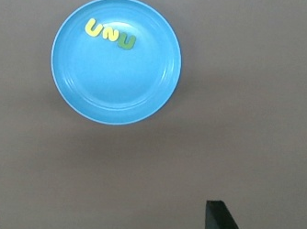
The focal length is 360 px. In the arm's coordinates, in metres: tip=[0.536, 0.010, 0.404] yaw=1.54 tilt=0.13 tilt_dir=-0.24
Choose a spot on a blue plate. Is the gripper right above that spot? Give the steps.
Blue plate: pixel (103, 89)
Spot straight below the gripper: (124, 60)
Offset right in the picture ≈ -0.034 m
Offset up in the picture ≈ -0.046 m
Picture right, in the arm's axes = (cos(yaw), sin(yaw)) = (cos(1.54), sin(1.54)) = (0.031, 1.000)
Picture up, in the arm's axes = (-sin(yaw), cos(yaw)) = (-1.000, 0.031)
Move = offset right · picture right + offset up · picture up = -0.034 · (0.031, 1.000) + (-0.046) · (-1.000, 0.031) = (0.045, -0.035) m
Goal = tip + move = (0.536, 0.010) + (0.045, -0.035) = (0.581, -0.025) m
Distance to move = √(0.045² + (-0.035)²) = 0.057 m
Lined up (within 0.02 m)? 0.057 ≥ 0.02, so no
